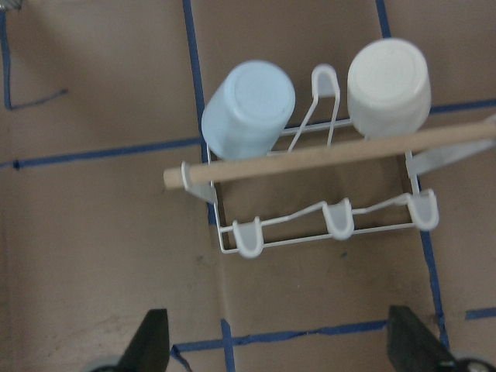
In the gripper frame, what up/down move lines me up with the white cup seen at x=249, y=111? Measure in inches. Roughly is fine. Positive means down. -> -4
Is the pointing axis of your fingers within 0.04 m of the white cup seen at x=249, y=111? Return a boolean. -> false
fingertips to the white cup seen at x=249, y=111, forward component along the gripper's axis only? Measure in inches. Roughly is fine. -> 5
